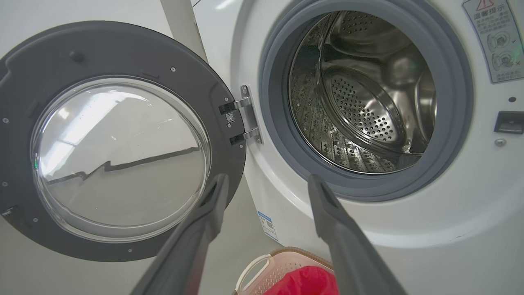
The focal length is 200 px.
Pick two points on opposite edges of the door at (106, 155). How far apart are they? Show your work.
True span ≈ 40.5 cm
Edge pixels: (68, 256), (155, 31)
Span in the image = √((155 − 68)² + (256 − 31)²) = 241 px
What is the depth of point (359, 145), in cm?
57.9
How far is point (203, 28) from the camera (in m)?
0.387
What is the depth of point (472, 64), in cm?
17.7
